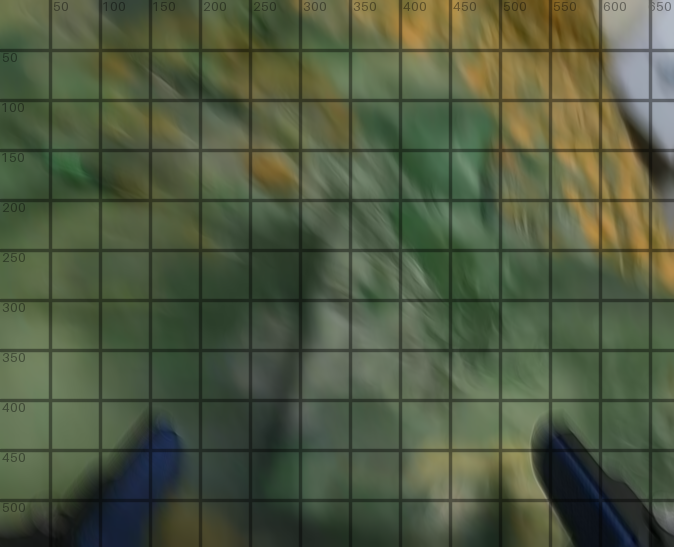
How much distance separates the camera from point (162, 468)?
Approximately 8.7 centimetres.
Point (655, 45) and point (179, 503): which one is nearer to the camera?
Point (179, 503).
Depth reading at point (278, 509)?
Approximately 9.9 centimetres.
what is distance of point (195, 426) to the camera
Approximately 10.4 centimetres.
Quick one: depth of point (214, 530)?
Approximately 9.1 centimetres.
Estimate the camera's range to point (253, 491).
Approximately 10.0 centimetres.
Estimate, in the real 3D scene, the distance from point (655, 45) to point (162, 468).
Approximately 177.0 centimetres.
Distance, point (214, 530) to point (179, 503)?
Approximately 1.1 centimetres.
